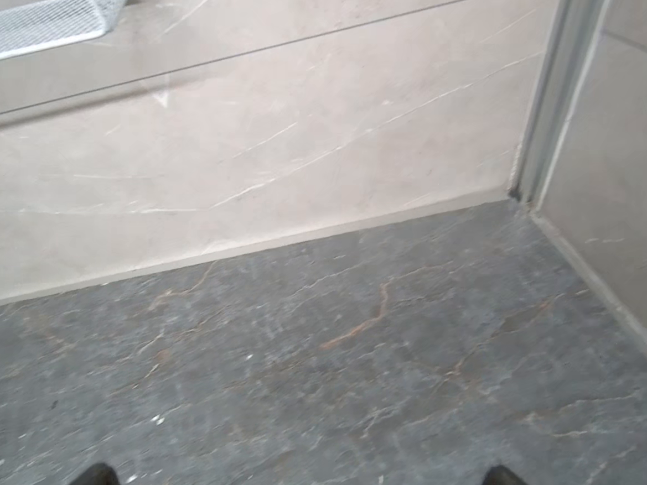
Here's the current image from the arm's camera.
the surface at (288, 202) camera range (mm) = 513
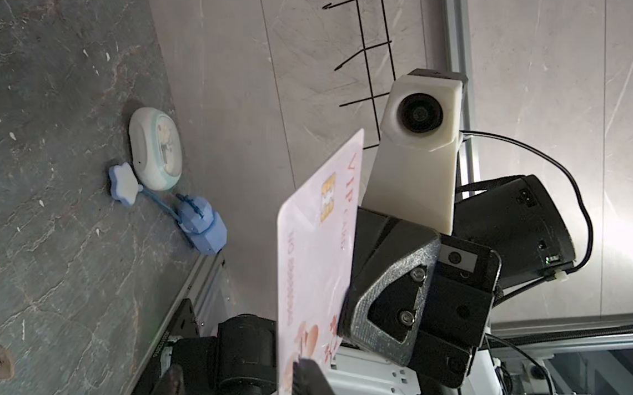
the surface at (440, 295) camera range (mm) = 210
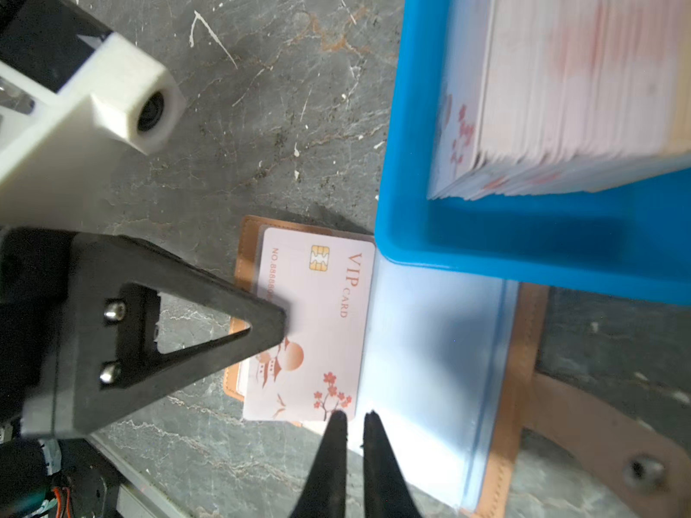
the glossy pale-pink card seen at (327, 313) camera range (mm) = 146
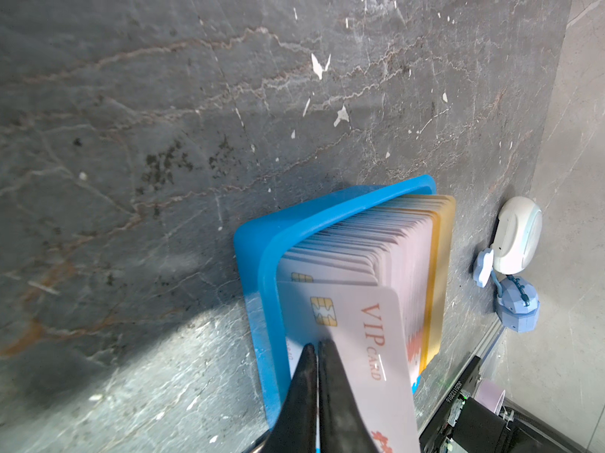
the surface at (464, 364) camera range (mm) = 398
